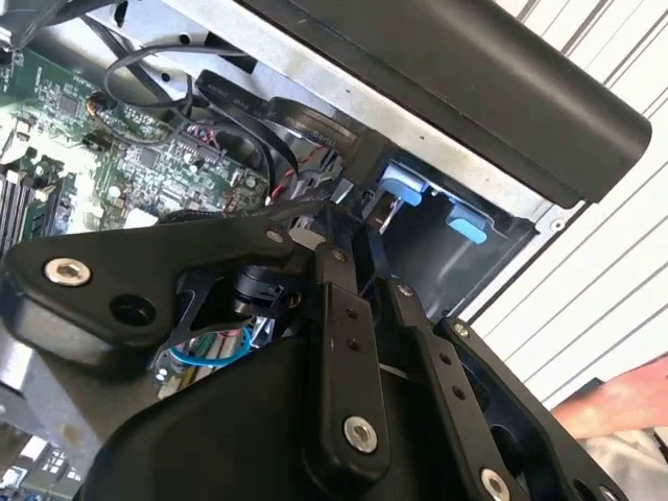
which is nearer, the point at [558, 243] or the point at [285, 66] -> The point at [285, 66], I think.
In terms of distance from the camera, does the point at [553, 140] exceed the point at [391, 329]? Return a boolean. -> True
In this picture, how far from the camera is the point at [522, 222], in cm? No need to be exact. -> Its depth is about 16 centimetres.
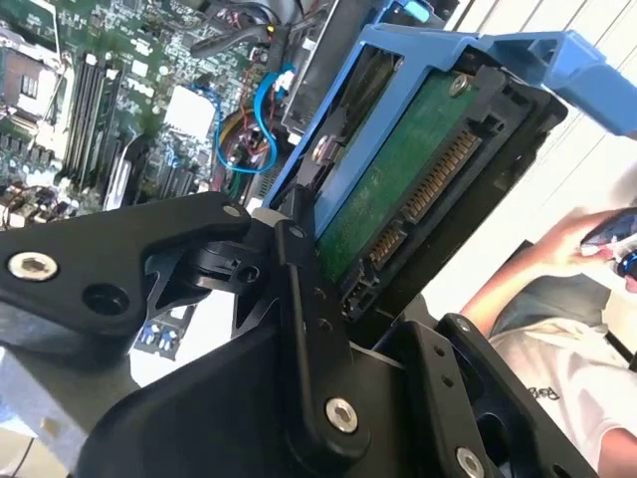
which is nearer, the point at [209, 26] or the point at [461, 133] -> The point at [461, 133], I think.
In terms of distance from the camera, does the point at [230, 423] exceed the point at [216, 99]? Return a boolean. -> False
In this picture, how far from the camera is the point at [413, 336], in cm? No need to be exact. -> Its depth is about 10 centimetres.
